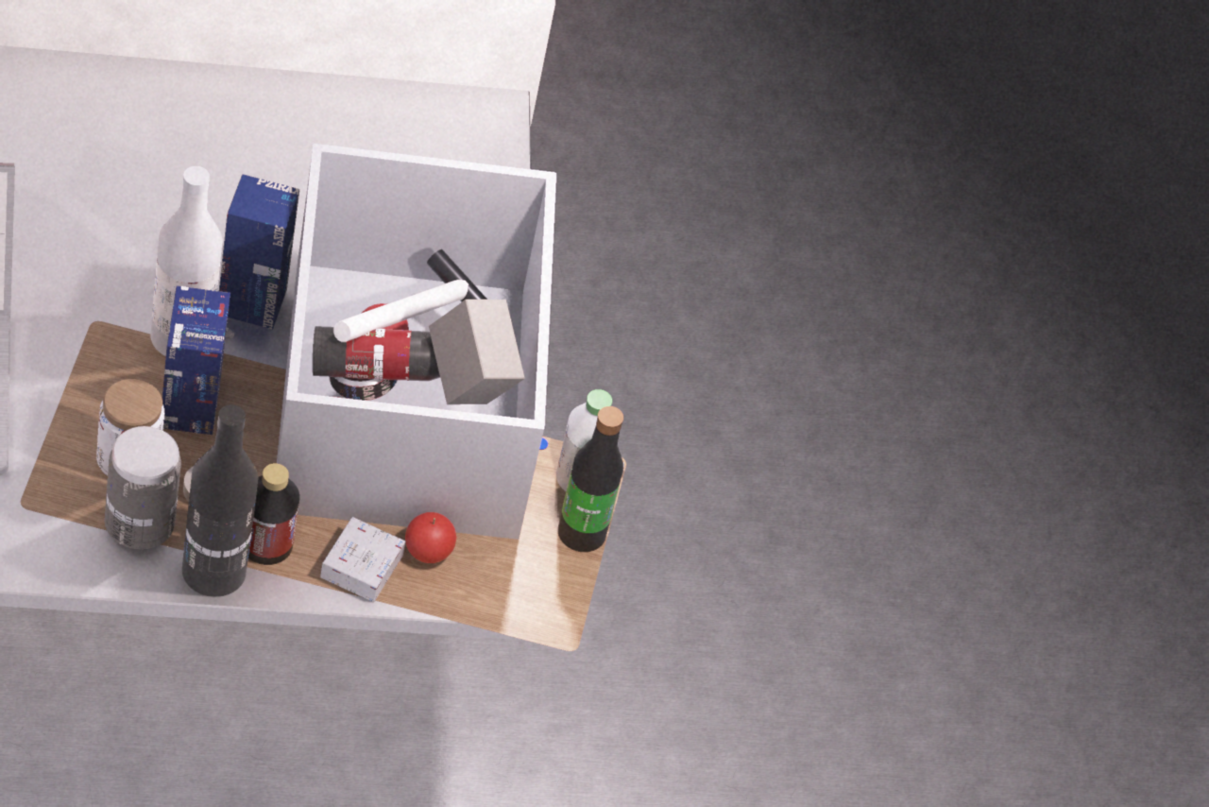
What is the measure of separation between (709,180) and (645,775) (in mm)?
1126

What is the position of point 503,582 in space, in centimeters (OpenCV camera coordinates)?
(-12.0, 21.4, 433.5)

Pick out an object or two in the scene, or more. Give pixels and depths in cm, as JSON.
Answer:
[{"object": "jar", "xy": [143, 488], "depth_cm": 418.7}, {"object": "box", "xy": [195, 359], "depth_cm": 429.1}]

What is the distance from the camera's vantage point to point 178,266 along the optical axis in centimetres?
433.2

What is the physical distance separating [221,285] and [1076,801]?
1.489 metres

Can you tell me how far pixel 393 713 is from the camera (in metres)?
5.040

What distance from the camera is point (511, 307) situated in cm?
459.6

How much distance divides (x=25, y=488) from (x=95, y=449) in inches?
4.02

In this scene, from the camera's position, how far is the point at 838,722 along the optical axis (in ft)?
16.877

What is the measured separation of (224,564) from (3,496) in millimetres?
297

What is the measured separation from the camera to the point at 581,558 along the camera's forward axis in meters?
4.375

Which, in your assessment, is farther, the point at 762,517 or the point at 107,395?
the point at 762,517

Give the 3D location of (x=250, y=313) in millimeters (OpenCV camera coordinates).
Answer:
(-440, -112, 4504)

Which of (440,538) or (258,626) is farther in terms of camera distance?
(258,626)

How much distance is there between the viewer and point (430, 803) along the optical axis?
4.959 meters

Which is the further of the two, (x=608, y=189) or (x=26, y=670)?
(x=608, y=189)

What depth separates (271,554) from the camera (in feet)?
14.049

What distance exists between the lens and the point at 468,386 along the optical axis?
4.237 metres
